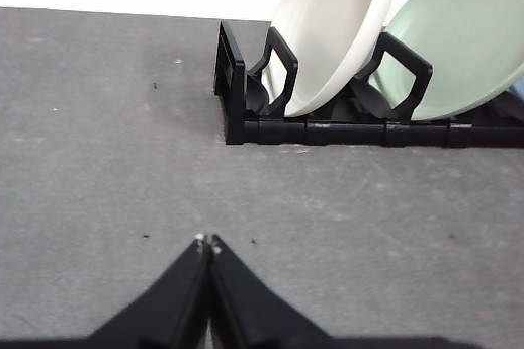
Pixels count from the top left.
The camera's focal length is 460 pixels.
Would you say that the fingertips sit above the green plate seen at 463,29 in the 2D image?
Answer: No.
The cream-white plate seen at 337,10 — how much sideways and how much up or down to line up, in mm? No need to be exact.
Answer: About 121 mm to the right and 50 mm up.
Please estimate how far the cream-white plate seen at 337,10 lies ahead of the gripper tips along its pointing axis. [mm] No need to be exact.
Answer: 335 mm.
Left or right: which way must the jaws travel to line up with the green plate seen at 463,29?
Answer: Looks like right.
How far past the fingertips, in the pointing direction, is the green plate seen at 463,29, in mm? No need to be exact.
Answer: I'd say 365 mm.
